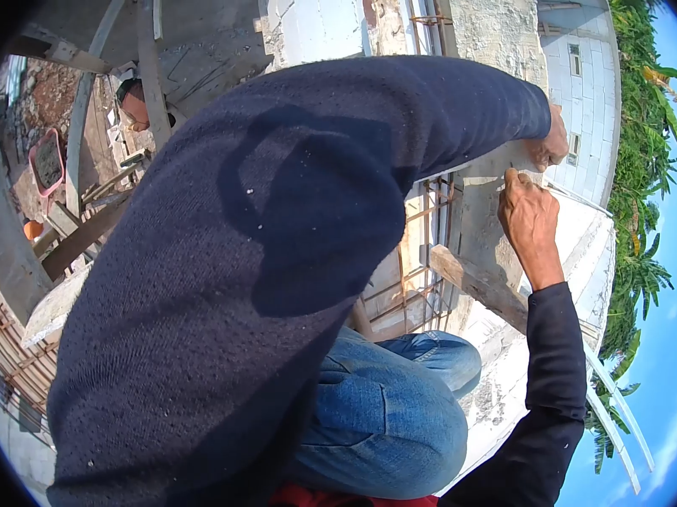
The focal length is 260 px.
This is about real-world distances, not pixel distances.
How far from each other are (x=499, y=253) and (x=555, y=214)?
198mm

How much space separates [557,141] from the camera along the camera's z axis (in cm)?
20.0

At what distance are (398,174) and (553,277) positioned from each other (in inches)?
11.25

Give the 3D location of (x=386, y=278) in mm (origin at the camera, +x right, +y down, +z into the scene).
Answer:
(126, 66, 673)

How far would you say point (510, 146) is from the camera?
318 mm

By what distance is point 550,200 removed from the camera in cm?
23.7

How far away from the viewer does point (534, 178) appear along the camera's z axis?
30.0 centimetres

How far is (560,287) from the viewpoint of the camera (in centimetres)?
23.1

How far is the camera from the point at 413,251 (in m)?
0.690

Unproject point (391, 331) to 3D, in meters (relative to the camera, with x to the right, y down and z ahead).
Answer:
(0.165, 0.246, 0.790)

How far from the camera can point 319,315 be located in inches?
2.90

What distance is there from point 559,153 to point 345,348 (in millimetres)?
336

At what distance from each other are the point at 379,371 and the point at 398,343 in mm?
297

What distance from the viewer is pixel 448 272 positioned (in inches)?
21.80

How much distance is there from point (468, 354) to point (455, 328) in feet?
1.768

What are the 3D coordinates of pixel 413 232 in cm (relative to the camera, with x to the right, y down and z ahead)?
(19.5, -5.6, 65.9)

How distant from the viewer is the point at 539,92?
0.509ft

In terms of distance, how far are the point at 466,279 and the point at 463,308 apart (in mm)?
315
